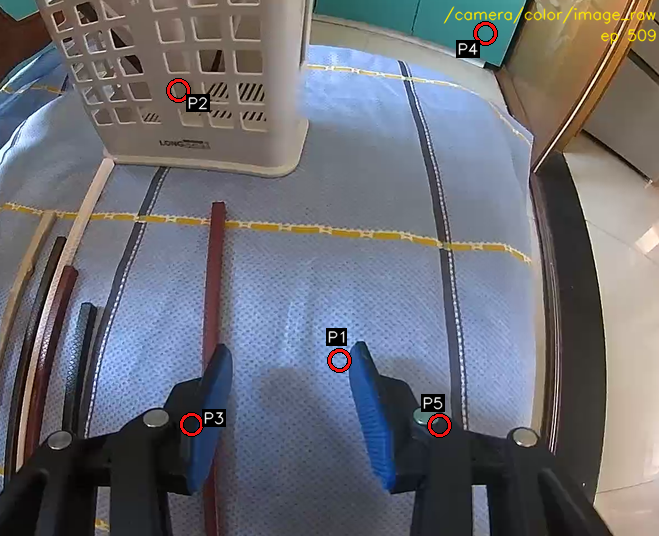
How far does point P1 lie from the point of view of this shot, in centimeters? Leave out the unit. 14.7
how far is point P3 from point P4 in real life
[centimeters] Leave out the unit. 161.3
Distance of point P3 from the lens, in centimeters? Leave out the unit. 7.4
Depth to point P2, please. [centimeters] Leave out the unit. 14.6
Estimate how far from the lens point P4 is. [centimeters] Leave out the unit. 109.2
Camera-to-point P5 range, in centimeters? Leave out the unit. 7.6
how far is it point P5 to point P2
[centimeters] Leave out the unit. 18.1
